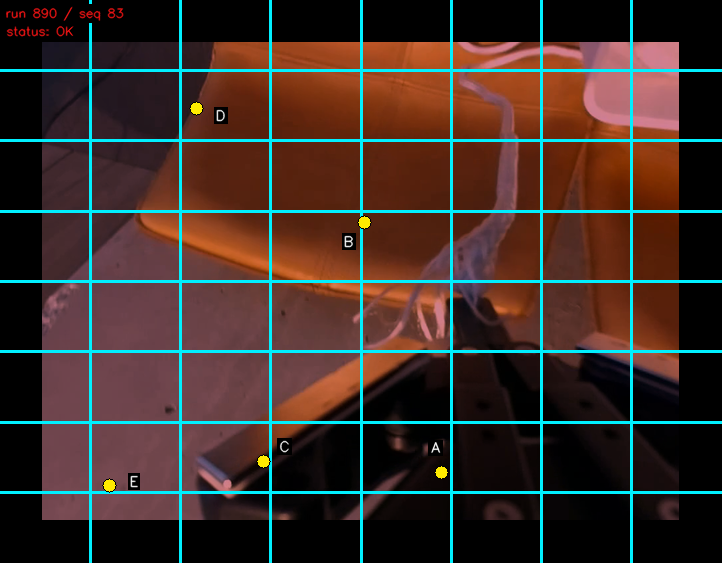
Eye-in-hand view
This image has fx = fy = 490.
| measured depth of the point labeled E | 40cm |
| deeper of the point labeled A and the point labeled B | the point labeled B |
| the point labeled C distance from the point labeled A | 3cm |
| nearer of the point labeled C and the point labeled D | the point labeled C |
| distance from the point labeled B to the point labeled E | 30cm |
